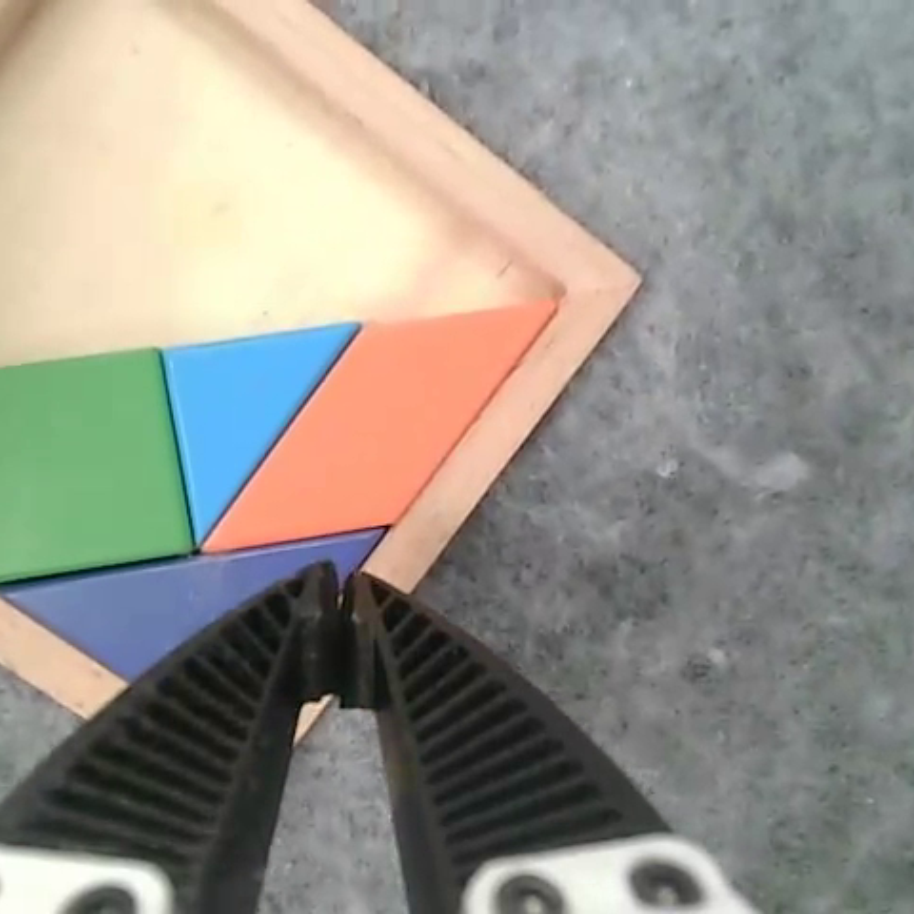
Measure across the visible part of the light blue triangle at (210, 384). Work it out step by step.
Real size: about 2.4 cm
Edge pixels: (164, 351), (278, 434)
Size in the image = sqrt((278 - 164)^2 + (434 - 351)^2) = 141 px
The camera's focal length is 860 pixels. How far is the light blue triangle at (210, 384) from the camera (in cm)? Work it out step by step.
Distance from the camera = focal length * real size / size in the image = 860 * 2.4 / 141 = 14.6 cm
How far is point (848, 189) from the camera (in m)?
0.167
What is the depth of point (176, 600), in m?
0.153
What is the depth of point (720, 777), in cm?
17.3
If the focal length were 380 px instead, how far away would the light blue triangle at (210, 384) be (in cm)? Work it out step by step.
Distance from the camera = focal length * real size / size in the image = 380 * 2.4 / 141 = 6.5 cm
